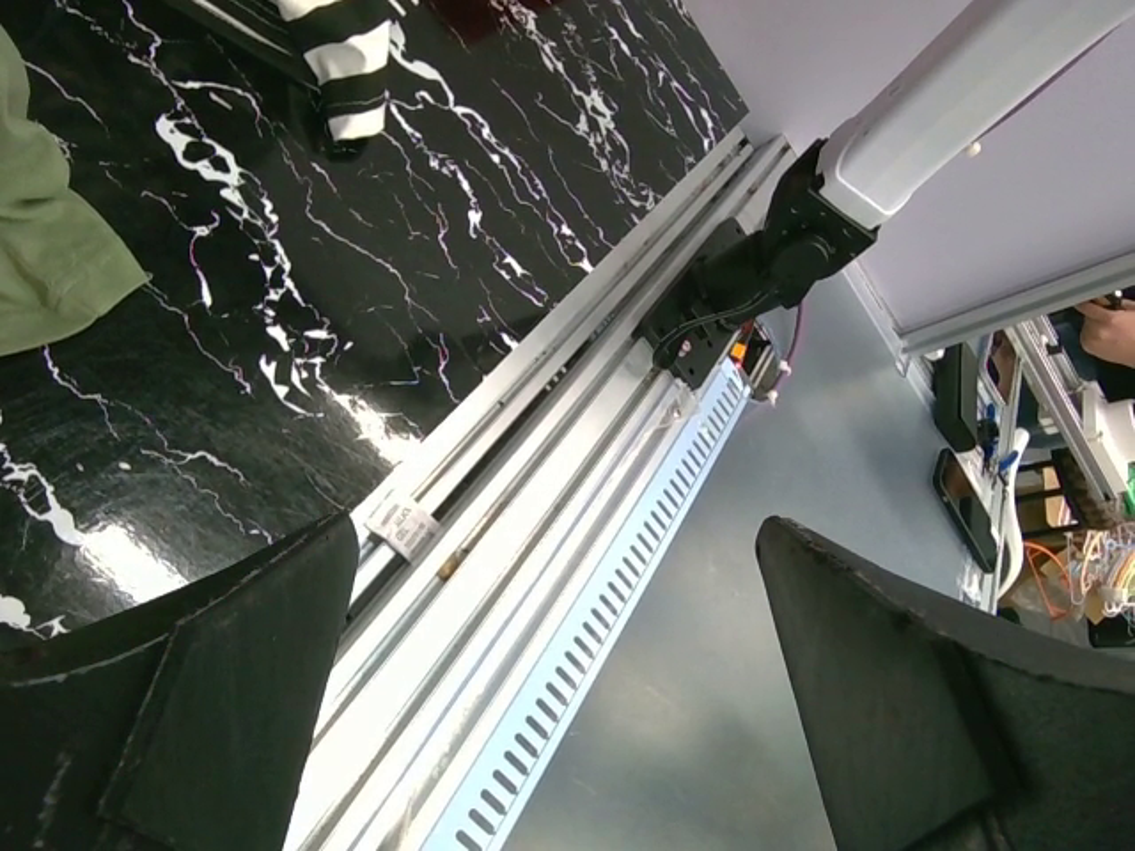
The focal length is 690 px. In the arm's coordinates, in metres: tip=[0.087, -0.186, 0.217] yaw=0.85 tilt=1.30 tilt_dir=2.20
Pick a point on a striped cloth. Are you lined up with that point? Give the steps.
Striped cloth: at (341, 36)
Spot straight below the gripper: (256, 602)
Gap right in the image ≈ -0.020 m (measured in the arm's xy plane; from this camera angle, the point appears right of the landing spot)
Gap up in the image ≈ 0.286 m
Image right, in the arm's axes = (cos(yaw), sin(yaw)) = (cos(0.85), sin(0.85)) = (0.660, 0.751)
Image up, in the arm's axes = (-sin(yaw), cos(yaw)) = (-0.751, 0.660)
Move = gap right * image right + gap up * image up = -0.020 * (0.660, 0.751) + 0.286 * (-0.751, 0.660) = (-0.228, 0.174) m
Target = tip + move = (0.087, -0.186) + (-0.228, 0.174) = (-0.141, -0.012) m
Length of the move = sqrt((-0.228)^2 + 0.174^2) = 0.287 m
Lined up (within 0.02 m)? 0.287 >= 0.02, so no
